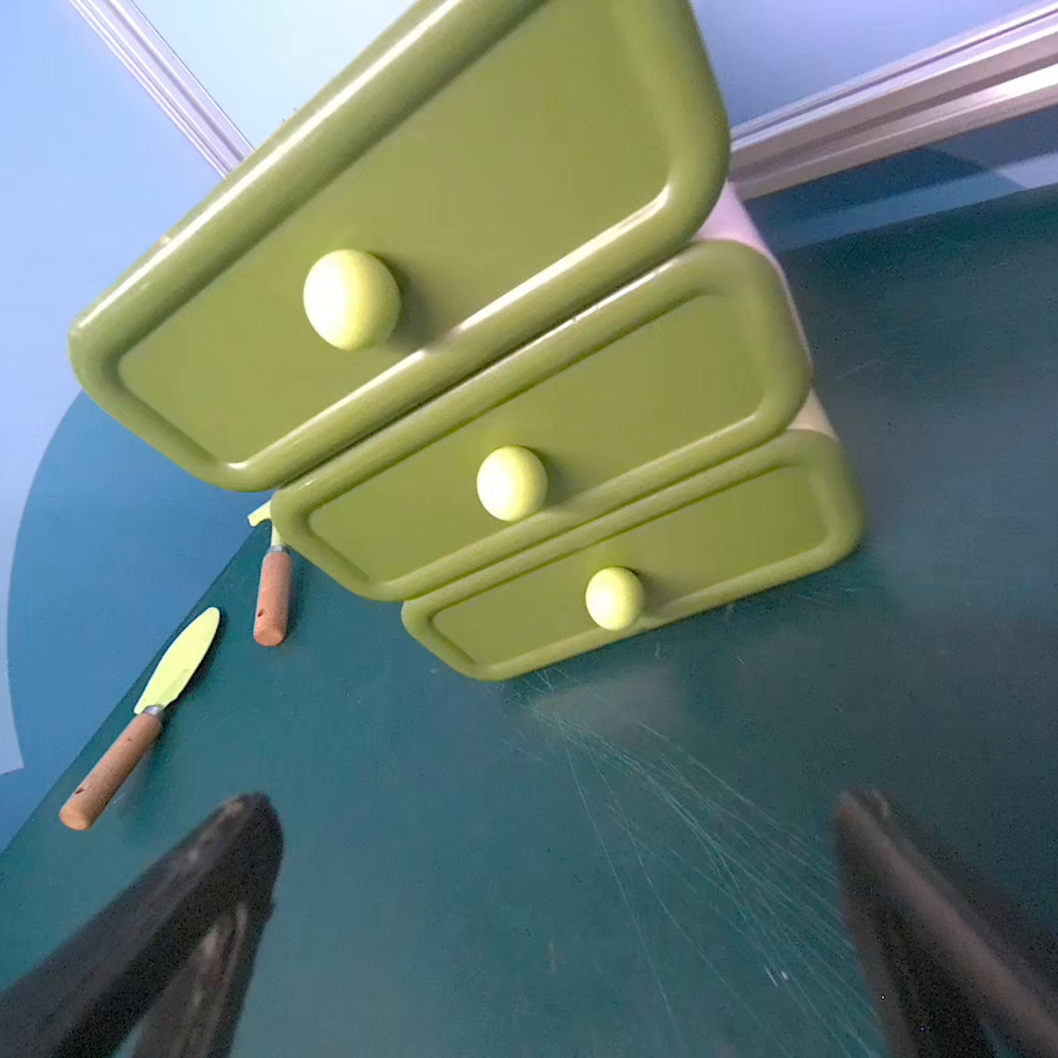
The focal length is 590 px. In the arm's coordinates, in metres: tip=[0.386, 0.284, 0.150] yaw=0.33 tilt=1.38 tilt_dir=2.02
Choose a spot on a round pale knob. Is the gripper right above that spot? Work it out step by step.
Round pale knob: pixel (348, 284)
Spot straight below the gripper: (790, 1033)
Offset right in the picture ≈ -0.016 m
Offset up in the picture ≈ 0.104 m
Picture right, in the arm's axes = (cos(yaw), sin(yaw)) = (cos(0.33), sin(0.33)) = (0.946, 0.324)
Picture up, in the arm's axes = (-sin(yaw), cos(yaw)) = (-0.324, 0.946)
Move = offset right · picture right + offset up · picture up = -0.016 · (0.946, 0.324) + 0.104 · (-0.324, 0.946) = (-0.049, 0.093) m
Target = tip + move = (0.386, 0.284) + (-0.049, 0.093) = (0.337, 0.377) m
Distance to move = √((-0.049)² + 0.093²) = 0.105 m
Lined up (within 0.02 m)? 0.105 ≥ 0.02, so no
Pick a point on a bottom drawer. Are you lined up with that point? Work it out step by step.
Bottom drawer: pixel (760, 519)
Spot straight below the gripper: (790, 1033)
Offset right in the picture ≈ 0.046 m (measured parallel to the ground, though from here the point appears left of the landing spot)
Offset up in the picture ≈ 0.129 m
Picture right, in the arm's axes = (cos(yaw), sin(yaw)) = (cos(0.33), sin(0.33)) = (0.946, 0.324)
Picture up, in the arm's axes = (-sin(yaw), cos(yaw)) = (-0.324, 0.946)
Move = offset right · picture right + offset up · picture up = 0.046 · (0.946, 0.324) + 0.129 · (-0.324, 0.946) = (0.002, 0.137) m
Target = tip + move = (0.386, 0.284) + (0.002, 0.137) = (0.388, 0.421) m
Distance to move = √(0.002² + 0.137²) = 0.137 m
Lined up (within 0.02 m)? 0.137 ≥ 0.02, so no
